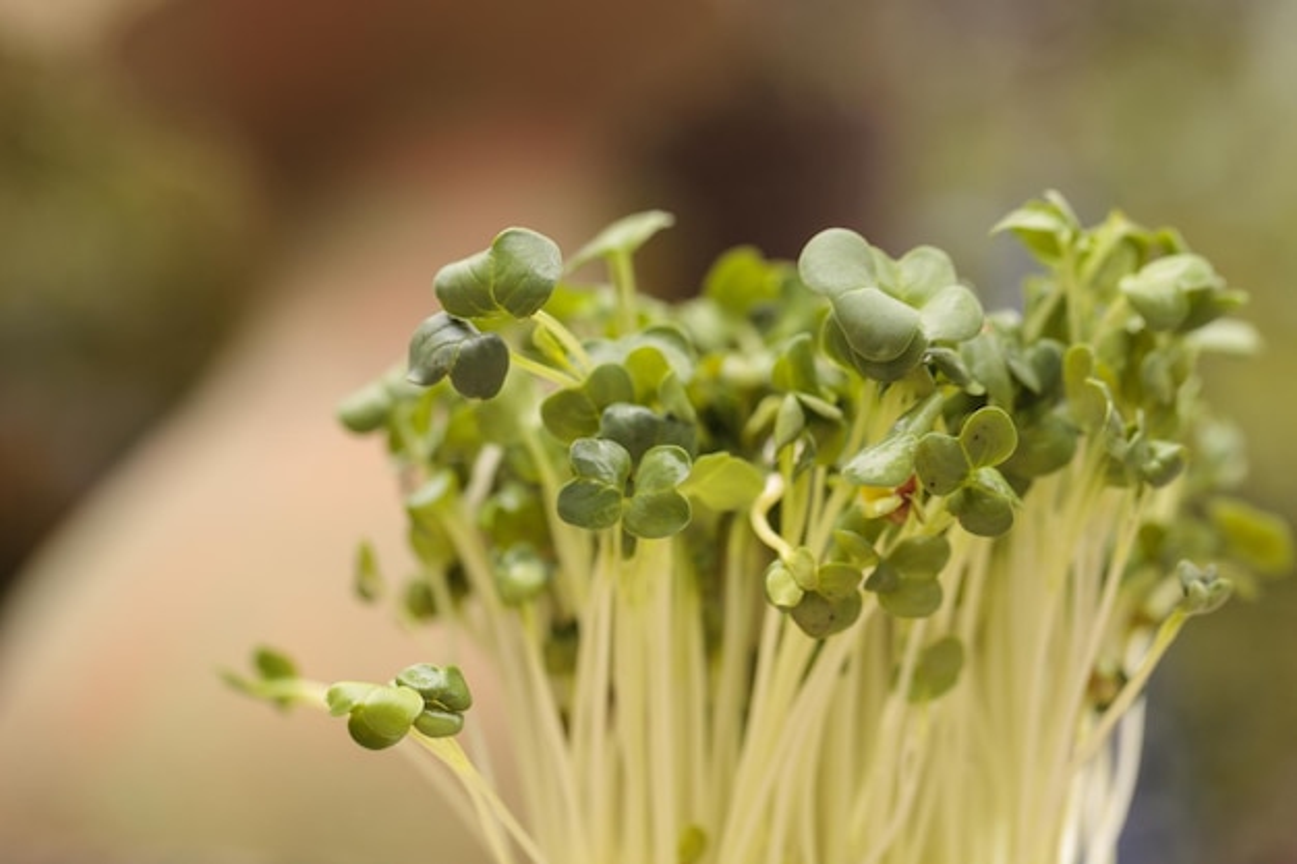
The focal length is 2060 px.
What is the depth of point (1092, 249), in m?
0.229
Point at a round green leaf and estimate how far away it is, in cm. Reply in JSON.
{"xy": [502, 276], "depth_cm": 19.6}
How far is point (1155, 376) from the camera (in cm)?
22.7
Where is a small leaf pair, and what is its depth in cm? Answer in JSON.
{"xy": [887, 303], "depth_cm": 19.4}
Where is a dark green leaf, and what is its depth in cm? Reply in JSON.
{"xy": [458, 357], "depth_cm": 19.6}
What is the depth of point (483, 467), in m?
0.250
